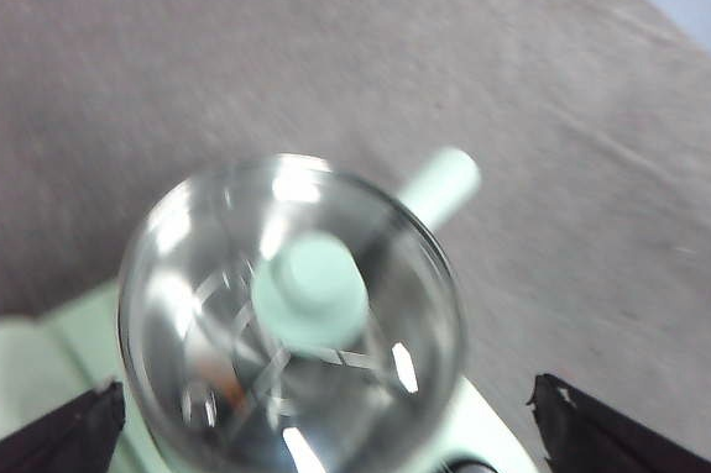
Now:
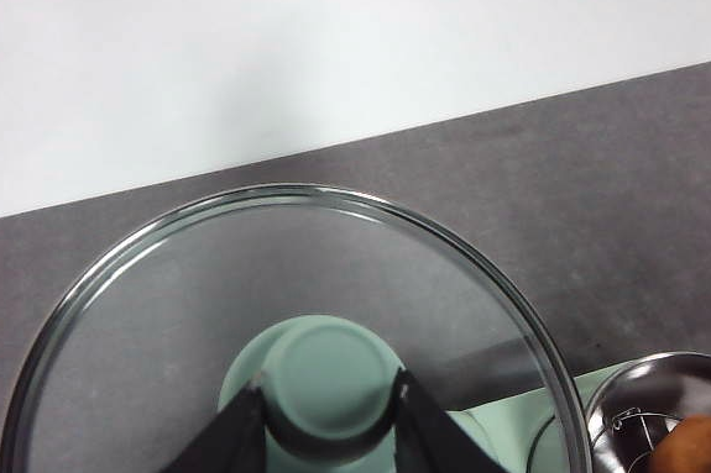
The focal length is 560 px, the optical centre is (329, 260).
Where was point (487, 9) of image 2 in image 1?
out of view
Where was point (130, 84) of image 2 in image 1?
out of view
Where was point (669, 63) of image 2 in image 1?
out of view
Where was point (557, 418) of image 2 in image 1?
moved
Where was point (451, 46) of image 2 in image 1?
out of view
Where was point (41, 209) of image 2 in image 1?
out of view
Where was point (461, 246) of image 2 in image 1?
moved
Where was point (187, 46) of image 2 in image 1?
out of view
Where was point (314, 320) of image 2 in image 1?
moved
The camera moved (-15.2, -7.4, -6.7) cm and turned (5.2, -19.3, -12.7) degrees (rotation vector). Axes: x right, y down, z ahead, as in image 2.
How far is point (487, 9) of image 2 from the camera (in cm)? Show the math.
Match in image 1: out of view, so can't triangulate
Depth ≈ 52.1 cm
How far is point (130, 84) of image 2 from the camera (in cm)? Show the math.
Match in image 1: out of view, so can't triangulate
Depth ≈ 47.4 cm
